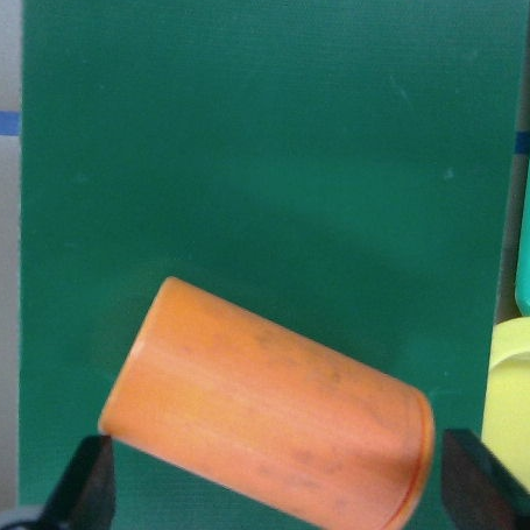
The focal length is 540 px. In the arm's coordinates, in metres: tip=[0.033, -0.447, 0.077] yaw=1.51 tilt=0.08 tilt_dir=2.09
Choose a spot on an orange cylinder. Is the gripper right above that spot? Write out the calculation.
Orange cylinder: pixel (223, 393)
Where the gripper would land: (274, 445)
Offset right in the picture ≈ -0.015 m
Offset up in the picture ≈ 0.024 m
Picture right, in the arm's axes = (cos(yaw), sin(yaw)) = (cos(1.51), sin(1.51)) = (0.061, 0.998)
Picture up, in the arm's axes = (-sin(yaw), cos(yaw)) = (-0.998, 0.061)
Move = offset right · picture right + offset up · picture up = -0.015 · (0.061, 0.998) + 0.024 · (-0.998, 0.061) = (-0.025, -0.014) m
Target = tip + move = (0.033, -0.447) + (-0.025, -0.014) = (0.008, -0.461) m
Length of the move = √((-0.025)² + (-0.014)²) = 0.029 m
Lined up (within 0.02 m)? 0.029 ≥ 0.02, so no
